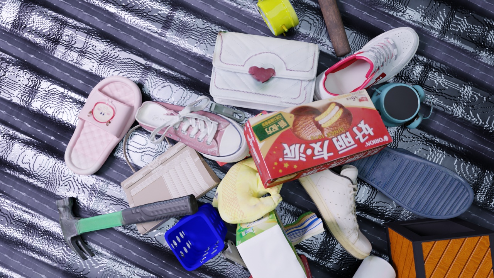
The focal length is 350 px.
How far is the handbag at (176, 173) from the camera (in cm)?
71.8
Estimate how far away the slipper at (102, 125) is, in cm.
71.7
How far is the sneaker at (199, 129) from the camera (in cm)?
66.2
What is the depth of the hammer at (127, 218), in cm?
67.0
